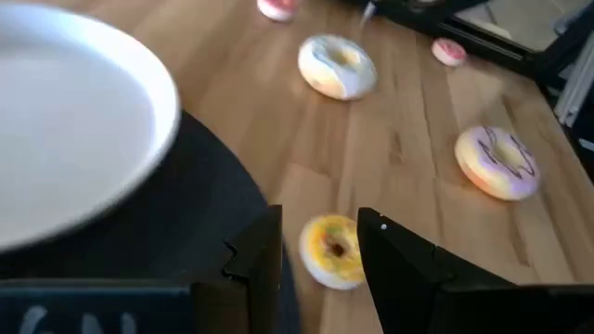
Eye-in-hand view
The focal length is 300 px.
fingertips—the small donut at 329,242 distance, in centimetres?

8.8 cm

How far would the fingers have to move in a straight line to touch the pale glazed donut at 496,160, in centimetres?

24.5 cm

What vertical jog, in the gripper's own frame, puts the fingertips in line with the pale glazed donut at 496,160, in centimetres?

3.2 cm down

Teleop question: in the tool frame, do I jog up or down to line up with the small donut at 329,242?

down

